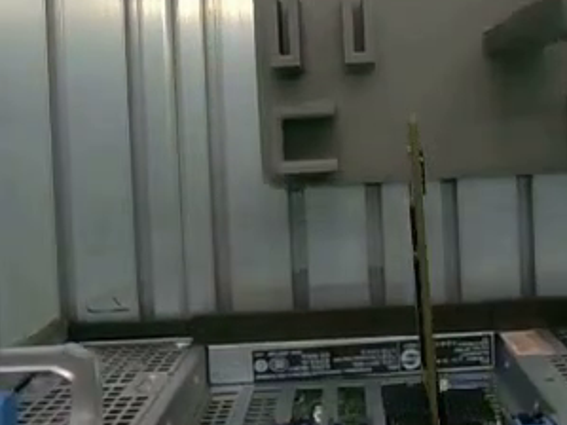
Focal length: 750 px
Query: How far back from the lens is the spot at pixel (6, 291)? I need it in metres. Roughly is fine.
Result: About 0.41 m.
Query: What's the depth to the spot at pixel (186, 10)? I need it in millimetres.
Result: 389 mm.
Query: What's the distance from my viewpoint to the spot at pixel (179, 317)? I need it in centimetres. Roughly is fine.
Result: That's 41 cm.
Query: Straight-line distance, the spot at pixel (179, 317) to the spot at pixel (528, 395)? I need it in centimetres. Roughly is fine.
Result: I get 19 cm.
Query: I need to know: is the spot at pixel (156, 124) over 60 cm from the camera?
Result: No.
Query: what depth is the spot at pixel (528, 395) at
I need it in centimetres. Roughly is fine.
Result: Roughly 30 cm from the viewpoint.
